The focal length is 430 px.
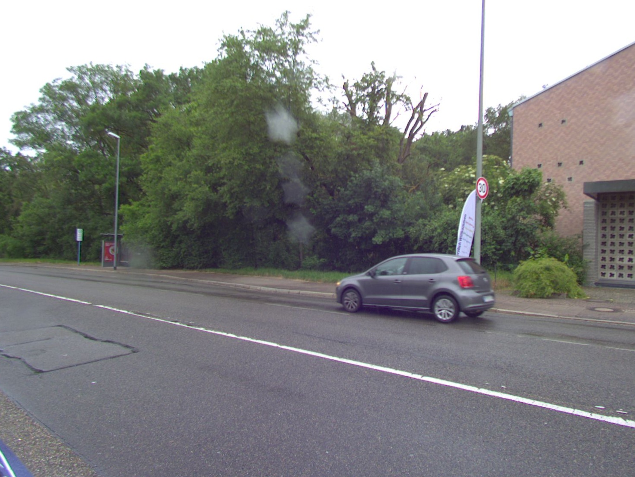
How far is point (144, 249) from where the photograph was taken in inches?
1331

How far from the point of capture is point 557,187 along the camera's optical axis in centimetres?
1927

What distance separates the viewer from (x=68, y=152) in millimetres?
43455

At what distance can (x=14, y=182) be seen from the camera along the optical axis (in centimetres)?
5705

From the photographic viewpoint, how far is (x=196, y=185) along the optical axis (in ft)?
89.1

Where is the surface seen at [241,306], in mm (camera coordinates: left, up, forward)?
(1967, -1719, 11377)

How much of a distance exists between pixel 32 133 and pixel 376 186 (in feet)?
139

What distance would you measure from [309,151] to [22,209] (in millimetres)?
52161

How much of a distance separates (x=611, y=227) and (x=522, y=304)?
467 inches

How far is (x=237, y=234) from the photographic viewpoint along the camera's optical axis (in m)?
29.0

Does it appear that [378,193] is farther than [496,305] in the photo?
Yes

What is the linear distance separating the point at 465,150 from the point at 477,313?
46.6 meters

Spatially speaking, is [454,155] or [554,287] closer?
[554,287]

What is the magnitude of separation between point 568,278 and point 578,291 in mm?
446

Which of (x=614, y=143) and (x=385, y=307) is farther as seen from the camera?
(x=614, y=143)

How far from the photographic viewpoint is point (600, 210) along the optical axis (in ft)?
55.3

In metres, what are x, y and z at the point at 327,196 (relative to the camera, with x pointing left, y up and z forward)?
(-0.52, 1.98, 20.98)

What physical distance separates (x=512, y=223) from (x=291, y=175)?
1038 centimetres

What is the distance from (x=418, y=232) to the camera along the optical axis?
61.7 feet

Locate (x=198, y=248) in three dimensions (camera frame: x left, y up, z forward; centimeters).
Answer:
(826, -68, 3032)

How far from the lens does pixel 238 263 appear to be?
27.9 metres

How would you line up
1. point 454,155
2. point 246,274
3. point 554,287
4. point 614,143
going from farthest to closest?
1. point 454,155
2. point 246,274
3. point 614,143
4. point 554,287

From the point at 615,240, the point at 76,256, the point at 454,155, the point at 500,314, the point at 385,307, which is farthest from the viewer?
the point at 454,155
